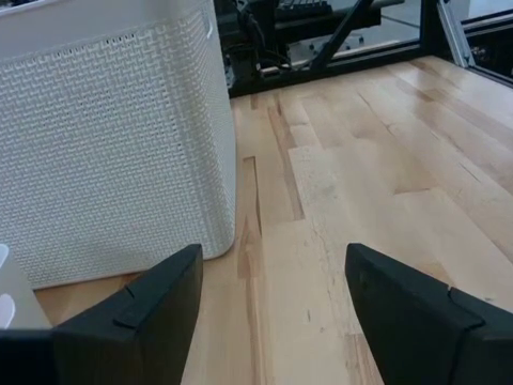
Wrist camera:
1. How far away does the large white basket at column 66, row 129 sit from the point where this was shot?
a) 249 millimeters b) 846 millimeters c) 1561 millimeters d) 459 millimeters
a)
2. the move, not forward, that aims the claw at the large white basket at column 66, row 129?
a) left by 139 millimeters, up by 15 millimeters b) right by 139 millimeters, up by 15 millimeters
a)
